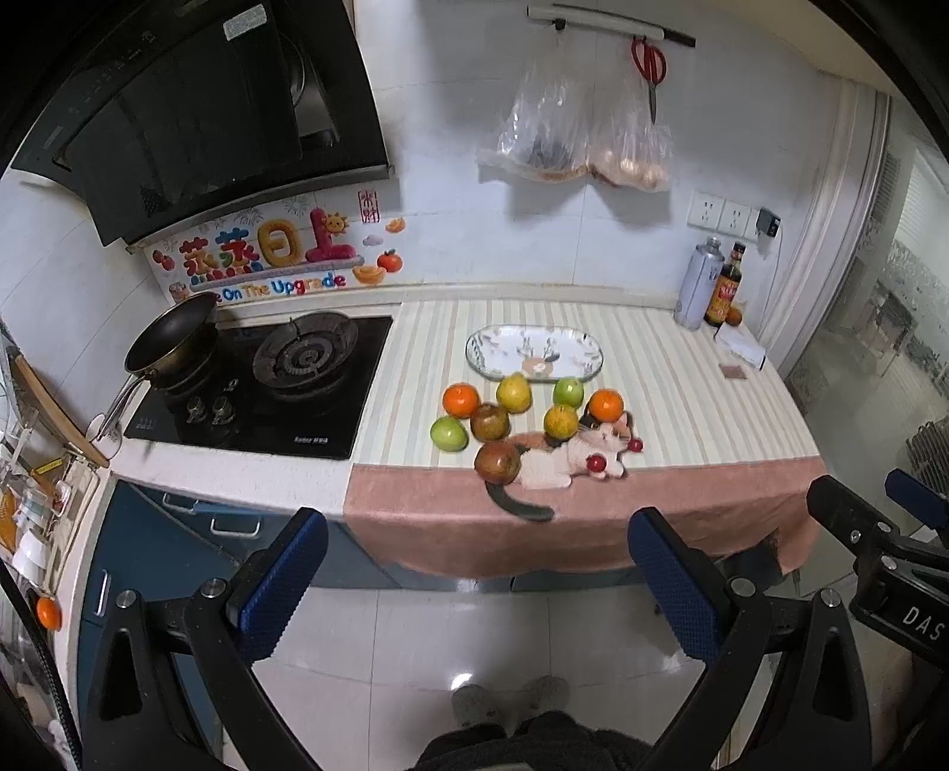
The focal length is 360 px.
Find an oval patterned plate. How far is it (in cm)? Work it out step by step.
Pixel: (545, 354)
Opposite edges: (465, 350), (603, 356)
Size in pixels = √((603 - 465)² + (356 - 350)²) = 138 px
Real size ≈ 28.1 cm
Depth = focal length · real size / size in pixels = 360 · 28.1 / 138 = 73.3 cm
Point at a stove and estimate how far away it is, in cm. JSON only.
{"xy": [282, 389], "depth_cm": 67.9}
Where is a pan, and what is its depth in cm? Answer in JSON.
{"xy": [172, 351], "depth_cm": 59.0}
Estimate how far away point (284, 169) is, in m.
0.535
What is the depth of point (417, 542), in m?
0.570
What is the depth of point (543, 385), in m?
0.691
